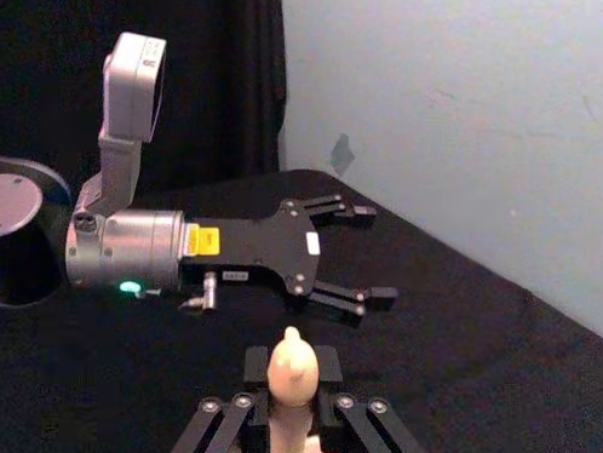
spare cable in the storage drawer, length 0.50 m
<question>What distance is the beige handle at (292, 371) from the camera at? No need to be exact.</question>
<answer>Around 0.14 meters.</answer>
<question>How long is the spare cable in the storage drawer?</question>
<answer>0.50 m</answer>
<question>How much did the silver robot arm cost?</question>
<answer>Can't tell the arm's price from a photo.</answer>
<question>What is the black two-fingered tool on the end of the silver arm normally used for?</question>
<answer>Gripping and picking up objects</answer>
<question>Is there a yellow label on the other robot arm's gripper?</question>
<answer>Yes, there is</answer>
